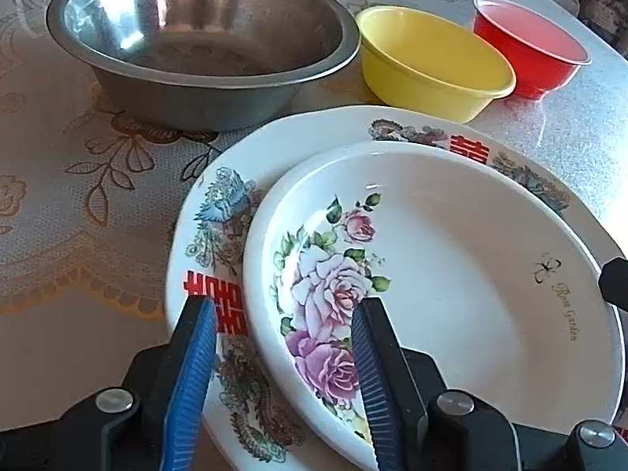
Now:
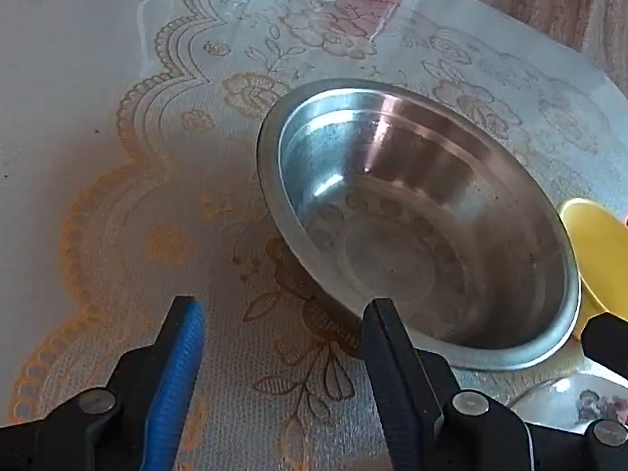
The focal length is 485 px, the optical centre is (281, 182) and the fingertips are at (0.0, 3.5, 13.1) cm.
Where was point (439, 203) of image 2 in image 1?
[229, 29]
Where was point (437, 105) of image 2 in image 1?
out of view
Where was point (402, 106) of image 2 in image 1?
out of view
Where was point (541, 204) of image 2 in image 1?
out of view
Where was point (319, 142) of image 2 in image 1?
[113, 14]
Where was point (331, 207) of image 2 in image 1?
[143, 56]
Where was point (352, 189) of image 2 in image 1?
[161, 44]
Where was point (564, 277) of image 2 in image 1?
[343, 32]
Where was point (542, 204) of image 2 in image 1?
out of view
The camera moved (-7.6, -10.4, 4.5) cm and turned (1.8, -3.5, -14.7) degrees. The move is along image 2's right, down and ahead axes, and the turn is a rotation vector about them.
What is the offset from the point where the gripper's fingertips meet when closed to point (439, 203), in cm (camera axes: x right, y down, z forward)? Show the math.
In image 1: (229, 29)
Lens distortion: small
Corrected for the turn = (229, 29) rotated by (-1.8, 3.5, 14.7) degrees = (297, 41)
Parallax in y = 41 - 203 = -162 px
Pixels from centre = 41 - 182 = -141 px
Depth = (focal length · move down - pixels from centre · move ahead) / parallax = (485 · (-10.4) - (-141) · 4.5) / (-162) = (-5044 - (-634.5)) / (-162) = -4409.5 / (-162) = 27.2 cm
Right of the camera ≈ 9.2 cm
Down from the camera ≈ 1.2 cm
Offset = (right, down, depth) - fingertips = (9.2, 1.2, 27.2) - (0.0, 3.5, 13.1) = (9.2, -2.3, 14.1) cm
Is that point where the fingertips would close? no
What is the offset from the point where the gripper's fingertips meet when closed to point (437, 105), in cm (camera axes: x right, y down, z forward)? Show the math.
In image 1: out of view, so can't triangulate
Depth ≈ 27.2 cm
Right of the camera ≈ 9.2 cm
Down from the camera ≈ -4.5 cm
Offset = (right, down, depth) - fingertips = (9.2, -4.5, 27.2) - (0.0, 3.5, 13.1) = (9.2, -8.0, 14.1) cm
Is that point where the fingertips would close? no
